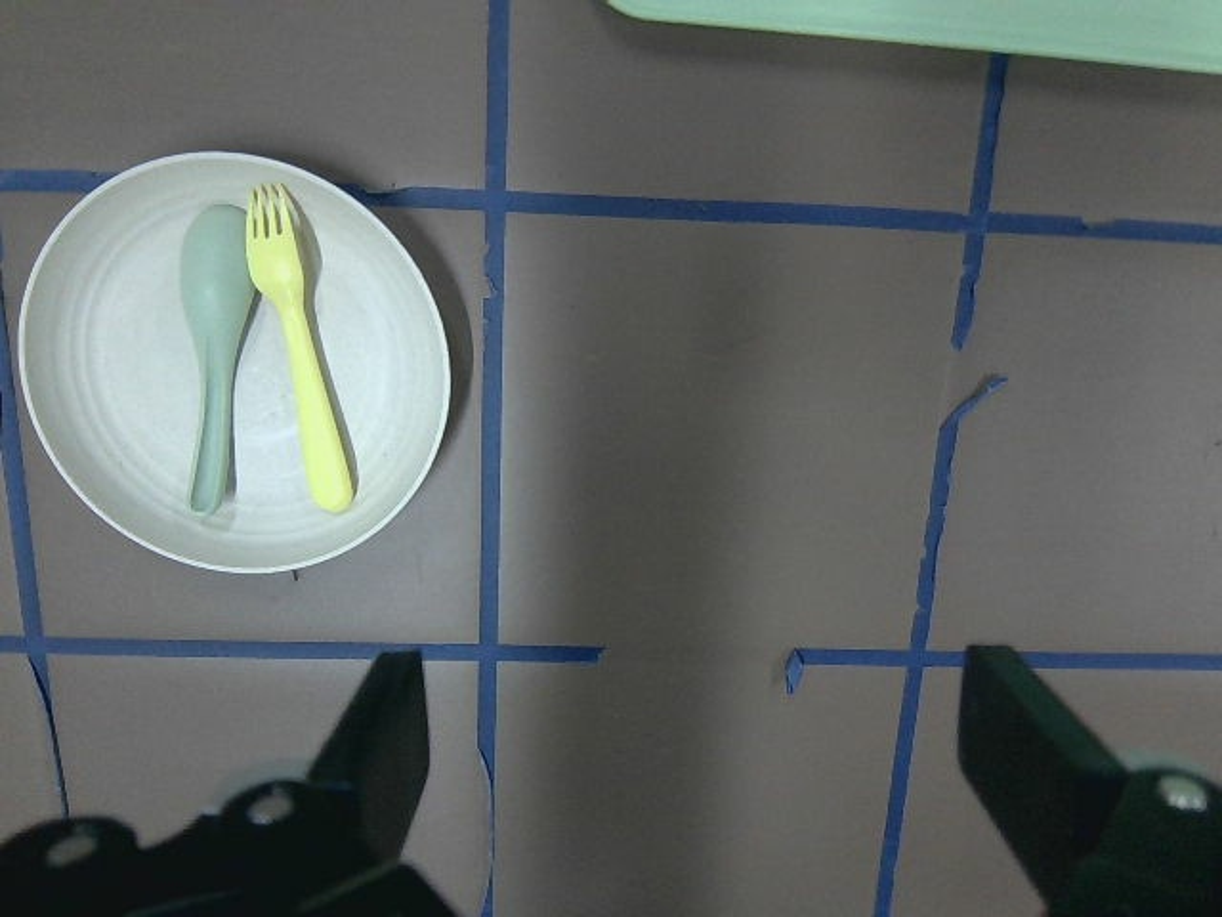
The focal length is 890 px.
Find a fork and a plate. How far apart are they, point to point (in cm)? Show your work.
Fork: at (273, 256), depth ≈ 41.0 cm
Plate: at (104, 339), depth ≈ 43.2 cm
Difference across the image ≈ 9.7 cm
Depth difference = 43.2 - 41.0 = 2.2 cm
Distance = √(difference across the image² + depth difference²) = √(9.7² + 2.2²) = 9.9 cm
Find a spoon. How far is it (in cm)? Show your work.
Pixel: (218, 291)
Edges: (214, 205), (226, 487)
Span in pixels = √((226 - 214)² + (487 - 205)²) = 282 px
Physical span ≈ 13.8 cm
Distance from the camera = focal length · physical span / span in pixels = 890 · 13.8 / 282 = 43.6 cm
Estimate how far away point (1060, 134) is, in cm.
43.7
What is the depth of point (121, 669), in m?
0.48
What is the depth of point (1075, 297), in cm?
45.8
